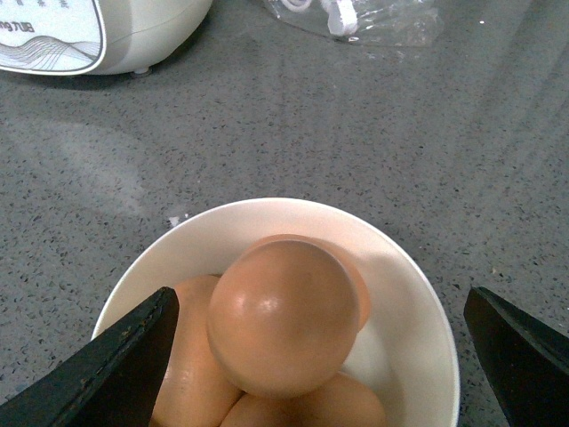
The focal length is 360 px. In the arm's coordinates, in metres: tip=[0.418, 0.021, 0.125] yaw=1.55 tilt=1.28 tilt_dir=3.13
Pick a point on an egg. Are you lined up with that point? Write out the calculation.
Egg: at (283, 311)
Where the gripper would land if lowered straight down: (313, 297)
Gap right in the picture ≈ -0.008 m
Gap up in the picture ≈ -0.011 m
Picture right, in the arm's axes = (cos(yaw), sin(yaw)) = (cos(1.55), sin(1.55)) = (0.021, 1.000)
Picture up, in the arm's axes = (-sin(yaw), cos(yaw)) = (-1.000, 0.021)
Move = gap right × picture right + gap up × picture up = -0.008 × (0.021, 1.000) + (-0.011) × (-1.000, 0.021) = (0.011, -0.008) m
Goal = tip + move = (0.418, 0.021) + (0.011, -0.008) = (0.429, 0.013) m
Distance to move = √(0.011² + (-0.008)²) = 0.014 m
Lined up (within 0.02 m)? 0.014 < 0.02, so yes
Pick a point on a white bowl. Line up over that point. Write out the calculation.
White bowl: at (404, 353)
Where the gripper would land if lowered straight down: (313, 297)
Gap right in the picture ≈ 0.034 m
Gap up in the picture ≈ 0.000 m
Picture right, in the arm's axes = (cos(yaw), sin(yaw)) = (cos(1.55), sin(1.55)) = (0.021, 1.000)
Picture up, in the arm's axes = (-sin(yaw), cos(yaw)) = (-1.000, 0.021)
Move = gap right × picture right + gap up × picture up = 0.034 × (0.021, 1.000) + 0.000 × (-1.000, 0.021) = (0.001, 0.034) m
Goal = tip + move = (0.418, 0.021) + (0.001, 0.034) = (0.419, 0.055) m
Distance to move = √(0.001² + 0.034²) = 0.034 m
Lined up before moving (within 0.02 m)? 0.034 ≥ 0.02, so no
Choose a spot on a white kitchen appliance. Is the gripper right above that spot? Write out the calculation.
White kitchen appliance: at (56, 37)
Where the gripper would land if lowered straight down: (313, 297)
Gap right in the picture ≈ -0.163 m
Gap up in the picture ≈ 0.196 m
Picture right, in the arm's axes = (cos(yaw), sin(yaw)) = (cos(1.55), sin(1.55)) = (0.021, 1.000)
Picture up, in the arm's axes = (-sin(yaw), cos(yaw)) = (-1.000, 0.021)
Move = gap right × picture right + gap up × picture up = -0.163 × (0.021, 1.000) + 0.196 × (-1.000, 0.021) = (-0.199, -0.159) m
Goal = tip + move = (0.418, 0.021) + (-0.199, -0.159) = (0.219, -0.138) m
Distance to move = √((-0.199)² + (-0.159)²) = 0.255 m
Lined up (within 0.02 m)? 0.255 ≥ 0.02, so no
